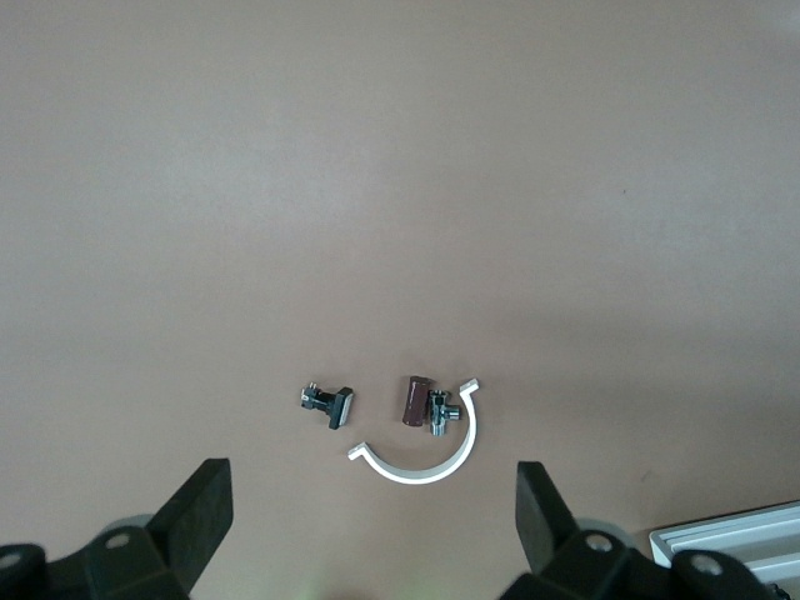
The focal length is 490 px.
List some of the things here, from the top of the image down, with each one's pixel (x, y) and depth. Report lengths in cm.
1. black metal connector: [336, 405], 63.4 cm
2. black metal connector: [440, 411], 63.7 cm
3. white curved plastic handle: [440, 471], 65.3 cm
4. white plastic tray: [766, 540], 64.2 cm

